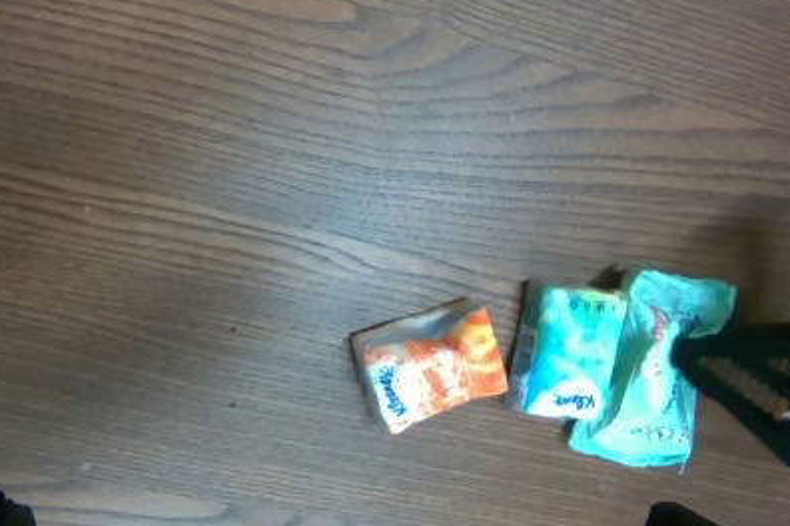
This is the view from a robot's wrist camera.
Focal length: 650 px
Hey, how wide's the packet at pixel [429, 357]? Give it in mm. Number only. 75
